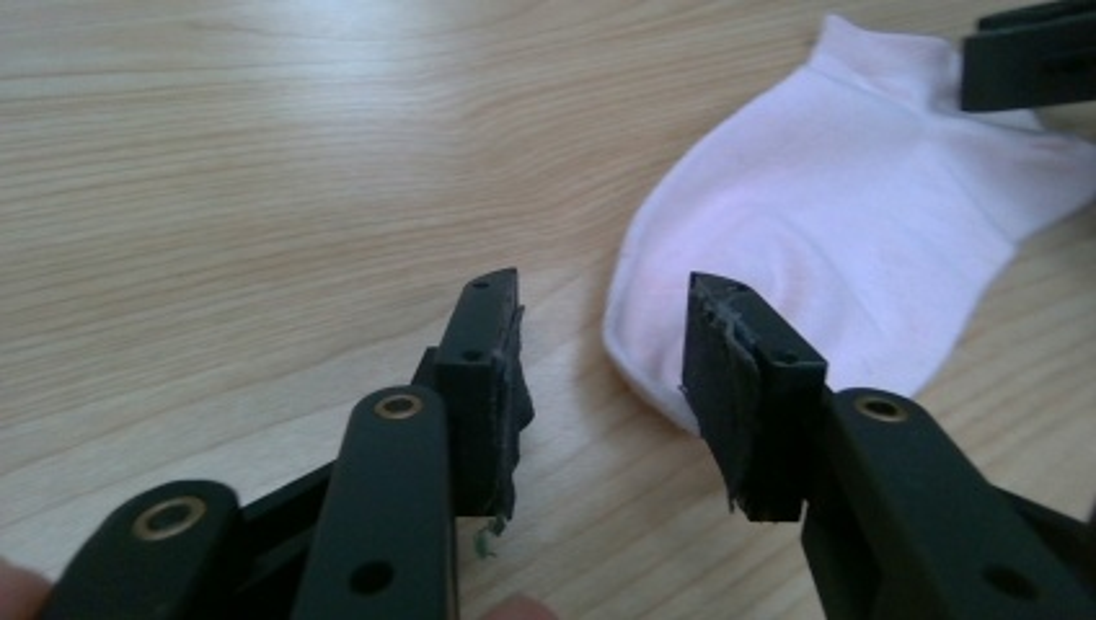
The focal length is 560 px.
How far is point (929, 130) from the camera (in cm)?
17.5
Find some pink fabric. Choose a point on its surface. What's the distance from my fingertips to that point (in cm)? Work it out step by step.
Where the fingertips would meet: pixel (598, 320), depth ≈ 11.2 cm
Pink fabric: pixel (856, 200), depth ≈ 15.2 cm
Forward = object depth − fingertip depth = 15.2 − 11.2 = 4.0 cm
Right of the fingertips ≈ 7.4 cm
Down from the fingertips ≈ -3.2 cm
Straight-line distance = √(forward² + right² + down²) = √(4.0² + 7.4² + (-3.2)²) = 9.0 cm
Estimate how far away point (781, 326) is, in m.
0.08
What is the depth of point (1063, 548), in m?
0.06
